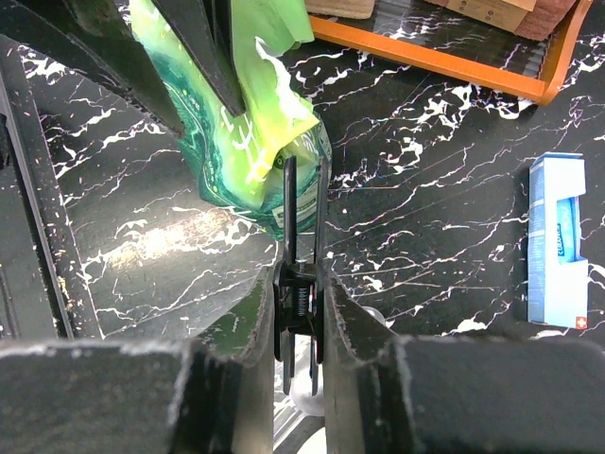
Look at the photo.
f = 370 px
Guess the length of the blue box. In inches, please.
6.5 in
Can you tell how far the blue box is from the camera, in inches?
13.2 in
